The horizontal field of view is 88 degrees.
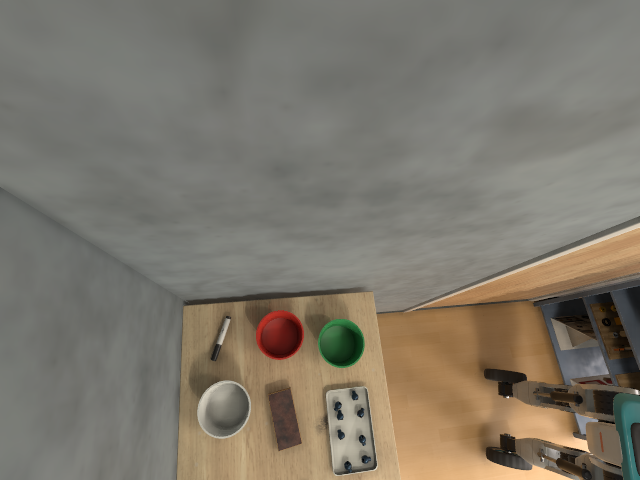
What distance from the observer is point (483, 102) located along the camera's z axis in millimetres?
311

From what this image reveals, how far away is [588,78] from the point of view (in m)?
0.294

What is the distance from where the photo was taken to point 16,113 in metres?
0.269

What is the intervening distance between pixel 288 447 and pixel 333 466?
0.142 metres

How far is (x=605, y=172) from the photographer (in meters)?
0.478

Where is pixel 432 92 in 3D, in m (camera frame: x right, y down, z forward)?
(0.099, -0.130, 0.292)

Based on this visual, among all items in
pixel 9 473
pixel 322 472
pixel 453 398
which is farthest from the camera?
pixel 453 398

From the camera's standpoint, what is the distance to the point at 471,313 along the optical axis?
206.0 centimetres

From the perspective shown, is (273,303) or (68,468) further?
(273,303)

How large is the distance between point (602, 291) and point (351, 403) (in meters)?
1.509

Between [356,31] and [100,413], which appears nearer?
[356,31]

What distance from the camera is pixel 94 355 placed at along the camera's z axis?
53.4 centimetres

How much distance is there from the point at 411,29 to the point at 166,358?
0.917m

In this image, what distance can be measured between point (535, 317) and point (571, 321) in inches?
7.16

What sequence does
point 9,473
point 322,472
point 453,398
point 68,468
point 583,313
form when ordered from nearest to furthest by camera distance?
point 9,473 < point 68,468 < point 322,472 < point 453,398 < point 583,313

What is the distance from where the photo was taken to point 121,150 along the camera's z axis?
32.6 centimetres

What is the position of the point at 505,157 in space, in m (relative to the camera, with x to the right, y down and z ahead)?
(0.230, -0.102, 0.410)

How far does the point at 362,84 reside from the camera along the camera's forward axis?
0.275m

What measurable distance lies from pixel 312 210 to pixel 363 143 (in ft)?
0.563

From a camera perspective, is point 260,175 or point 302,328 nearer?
point 260,175

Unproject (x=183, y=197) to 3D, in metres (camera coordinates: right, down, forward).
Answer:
(-0.176, -0.055, 0.428)

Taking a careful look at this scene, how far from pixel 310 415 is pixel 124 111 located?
950 mm

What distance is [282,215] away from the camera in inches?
20.13
